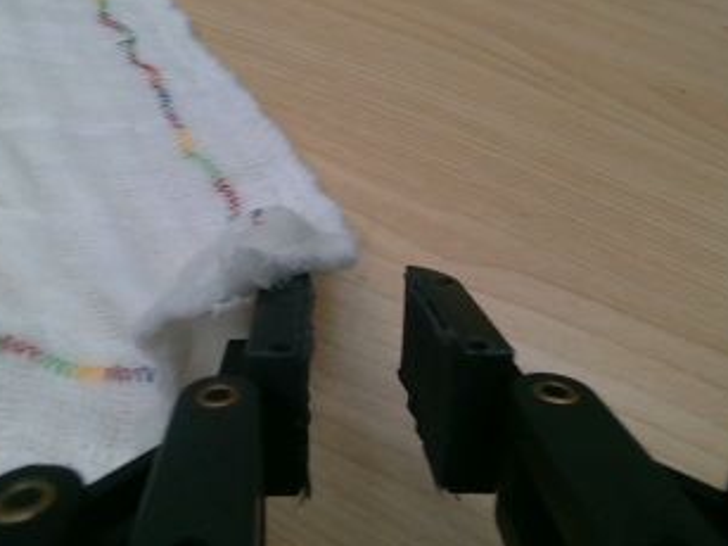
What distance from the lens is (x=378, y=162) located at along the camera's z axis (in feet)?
0.58

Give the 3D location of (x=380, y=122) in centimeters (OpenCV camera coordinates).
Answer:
(0.6, -5.4, 18.7)

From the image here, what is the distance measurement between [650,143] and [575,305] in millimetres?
79

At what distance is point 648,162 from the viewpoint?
192 mm

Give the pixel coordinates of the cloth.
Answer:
(266, 252)

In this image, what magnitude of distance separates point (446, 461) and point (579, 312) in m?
0.10

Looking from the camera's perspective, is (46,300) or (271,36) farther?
(271,36)

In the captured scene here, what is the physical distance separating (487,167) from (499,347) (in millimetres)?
119

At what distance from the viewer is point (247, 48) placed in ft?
0.66

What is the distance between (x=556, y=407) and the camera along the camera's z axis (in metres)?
0.07

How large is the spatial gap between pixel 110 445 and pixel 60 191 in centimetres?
7.6

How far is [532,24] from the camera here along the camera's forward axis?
0.743 ft

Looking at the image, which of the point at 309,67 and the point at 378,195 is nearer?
the point at 378,195

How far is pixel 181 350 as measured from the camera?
101 mm

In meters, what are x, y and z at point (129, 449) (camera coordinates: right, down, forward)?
(-0.044, 0.033, 0.093)

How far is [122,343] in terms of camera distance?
0.10 meters

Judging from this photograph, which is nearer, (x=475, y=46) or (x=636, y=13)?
(x=475, y=46)

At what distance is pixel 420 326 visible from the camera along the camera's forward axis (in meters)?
0.09
